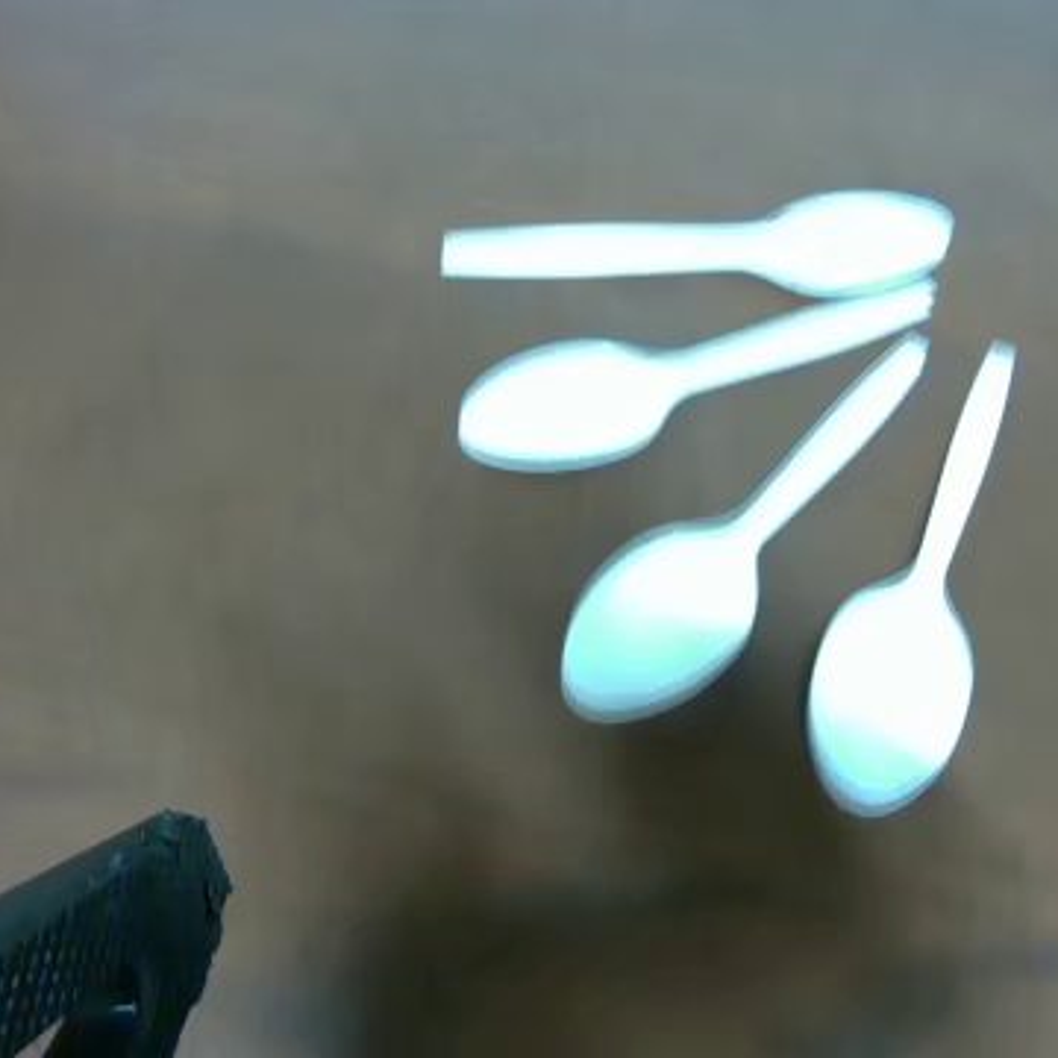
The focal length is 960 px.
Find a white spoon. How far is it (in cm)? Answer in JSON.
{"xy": [856, 239], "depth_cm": 33.5}
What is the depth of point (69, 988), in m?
0.073
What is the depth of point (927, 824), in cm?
22.2
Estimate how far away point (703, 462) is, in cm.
27.8
